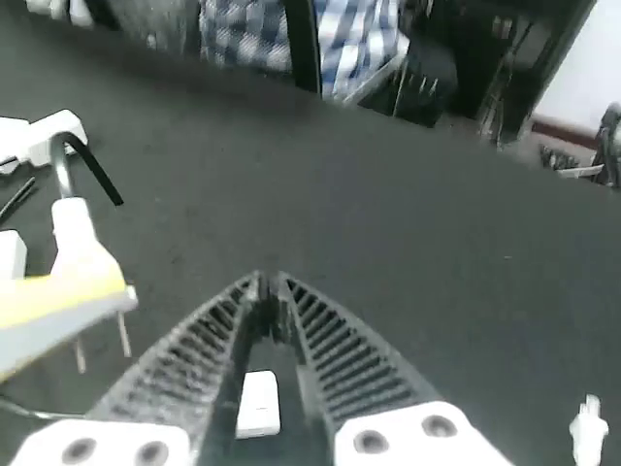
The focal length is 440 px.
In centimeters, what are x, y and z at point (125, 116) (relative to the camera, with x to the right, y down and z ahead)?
(-18.8, -11.6, 46.5)

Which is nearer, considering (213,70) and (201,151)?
(201,151)

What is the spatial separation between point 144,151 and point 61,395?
23.8 centimetres

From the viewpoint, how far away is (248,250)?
349 mm

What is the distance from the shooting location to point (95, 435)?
0.239 ft

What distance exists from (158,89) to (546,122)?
55.77 inches

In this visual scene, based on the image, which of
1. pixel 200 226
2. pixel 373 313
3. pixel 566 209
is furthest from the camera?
pixel 566 209

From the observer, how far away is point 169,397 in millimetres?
83

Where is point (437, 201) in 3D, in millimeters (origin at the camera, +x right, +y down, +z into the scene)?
(121, -24, 402)

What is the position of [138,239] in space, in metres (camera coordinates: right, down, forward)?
(-0.132, 0.009, 0.351)

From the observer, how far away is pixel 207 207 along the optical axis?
38.0 centimetres

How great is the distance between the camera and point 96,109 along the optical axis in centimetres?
47.1

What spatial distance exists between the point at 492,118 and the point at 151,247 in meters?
1.440

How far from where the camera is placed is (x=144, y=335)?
295 mm

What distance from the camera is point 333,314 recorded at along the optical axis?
0.106 metres

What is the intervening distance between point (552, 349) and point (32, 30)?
0.695 m

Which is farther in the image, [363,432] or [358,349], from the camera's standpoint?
[358,349]

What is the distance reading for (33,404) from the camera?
261mm

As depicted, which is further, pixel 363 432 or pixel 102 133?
pixel 102 133

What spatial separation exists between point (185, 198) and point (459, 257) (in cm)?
23.6

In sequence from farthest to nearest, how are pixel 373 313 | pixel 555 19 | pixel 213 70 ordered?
pixel 555 19
pixel 213 70
pixel 373 313

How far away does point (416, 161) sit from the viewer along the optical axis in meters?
0.441

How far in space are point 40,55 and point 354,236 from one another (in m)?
0.460
